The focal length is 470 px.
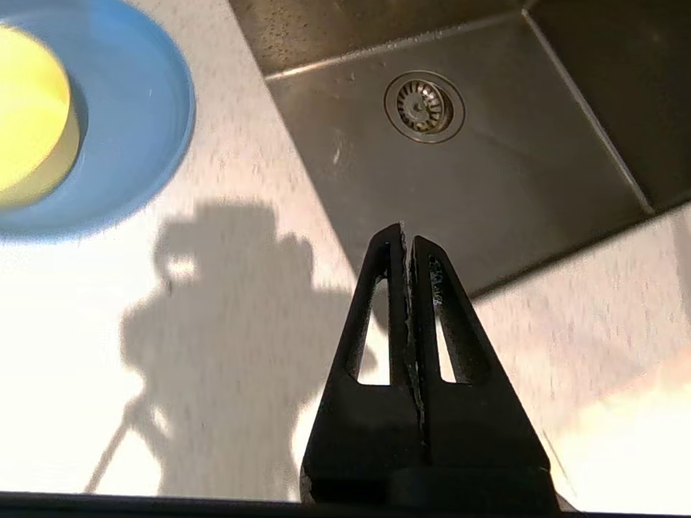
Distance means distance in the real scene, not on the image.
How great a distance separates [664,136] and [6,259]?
708mm

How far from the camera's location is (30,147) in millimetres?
330

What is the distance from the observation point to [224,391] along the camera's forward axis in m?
0.302

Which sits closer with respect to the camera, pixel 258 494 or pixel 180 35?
pixel 258 494

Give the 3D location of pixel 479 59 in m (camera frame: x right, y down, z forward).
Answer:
(0.201, -0.299, 0.702)

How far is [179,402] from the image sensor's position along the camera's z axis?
0.972ft

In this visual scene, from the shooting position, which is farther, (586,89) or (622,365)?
(586,89)

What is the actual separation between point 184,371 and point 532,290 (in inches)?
10.06

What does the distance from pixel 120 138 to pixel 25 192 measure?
7.4 centimetres

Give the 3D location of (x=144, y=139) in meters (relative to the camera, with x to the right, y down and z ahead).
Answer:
(-0.145, -0.086, 0.344)

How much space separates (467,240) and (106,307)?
43.6 cm

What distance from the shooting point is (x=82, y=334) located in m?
0.301

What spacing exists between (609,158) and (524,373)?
0.490 m

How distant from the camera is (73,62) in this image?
1.174 feet

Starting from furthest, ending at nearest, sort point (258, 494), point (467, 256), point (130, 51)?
point (467, 256) → point (130, 51) → point (258, 494)

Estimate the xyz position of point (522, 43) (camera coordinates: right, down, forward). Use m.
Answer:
(0.276, -0.337, 0.726)

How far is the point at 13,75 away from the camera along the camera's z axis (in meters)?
0.318

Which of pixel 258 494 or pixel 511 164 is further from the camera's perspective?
pixel 511 164

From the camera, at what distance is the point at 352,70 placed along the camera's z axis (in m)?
0.660

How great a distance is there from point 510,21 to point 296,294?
63.8cm

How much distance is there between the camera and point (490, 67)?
2.300 feet

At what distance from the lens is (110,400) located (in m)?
0.291

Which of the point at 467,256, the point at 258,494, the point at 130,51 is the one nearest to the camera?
the point at 258,494
